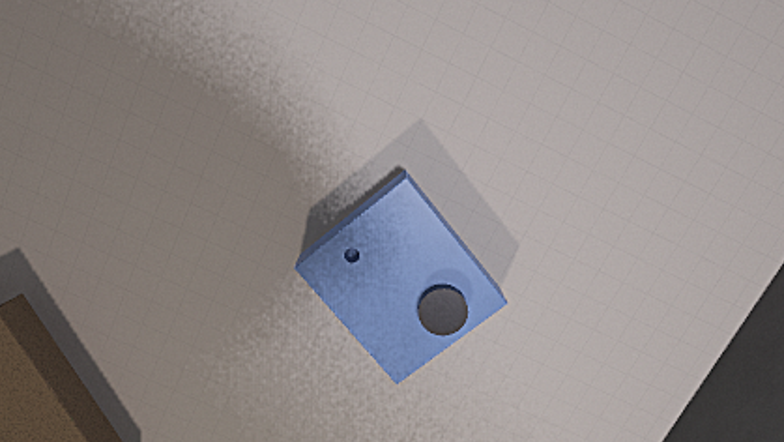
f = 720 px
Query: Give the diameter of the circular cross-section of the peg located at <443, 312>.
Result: 2.6 cm
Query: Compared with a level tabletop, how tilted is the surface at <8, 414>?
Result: 0°
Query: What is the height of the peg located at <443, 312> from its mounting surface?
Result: 0.9 cm
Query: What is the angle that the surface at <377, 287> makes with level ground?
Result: 0°
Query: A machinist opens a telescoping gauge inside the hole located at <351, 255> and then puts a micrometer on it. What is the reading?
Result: 0.8 cm
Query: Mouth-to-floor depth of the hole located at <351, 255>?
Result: 1.1 cm
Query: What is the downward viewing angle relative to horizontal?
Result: 77°
